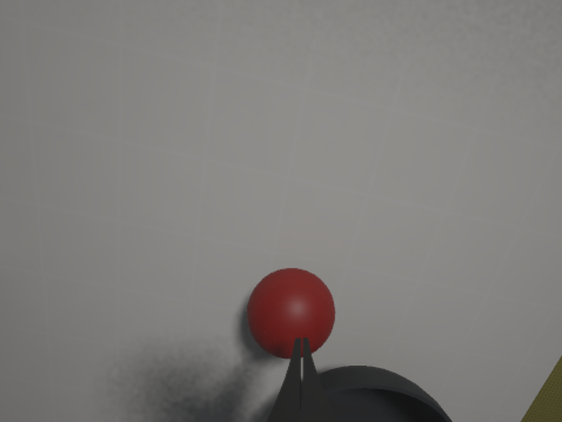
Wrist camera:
Which lies at the greater depth: point (513, 40) or point (147, 292)?
[1] point (513, 40) [2] point (147, 292)
Answer:
[2] point (147, 292)
Along the viewing direction, how far away is the ball at pixel (290, 312)?
[1] 9.2 centimeters [2] 32.3 centimeters [3] 17.3 centimeters [4] 60.6 centimeters
Answer:
[3] 17.3 centimeters
How far off is the ball at pixel (290, 312) from point (147, 292)?
[1] 17.8 centimeters [2] 26.1 centimeters [3] 12.2 centimeters
Answer:
[3] 12.2 centimeters
the depth at point (506, 396)?
[1] 23.9 centimeters [2] 91.0 centimeters [3] 46.6 centimeters
Answer:
[1] 23.9 centimeters
Depth to point (77, 42), please.
[1] 12.3 centimeters [2] 48.8 centimeters [3] 19.4 centimeters [4] 30.8 centimeters
Answer:
[3] 19.4 centimeters
What's the camera's distance to point (463, 135)?
[1] 29.1 centimeters [2] 45.1 centimeters [3] 18.8 centimeters
Answer:
[3] 18.8 centimeters
depth of point (476, 207)
[1] 92.0 centimeters [2] 42.8 centimeters [3] 19.9 centimeters
Answer:
[3] 19.9 centimeters
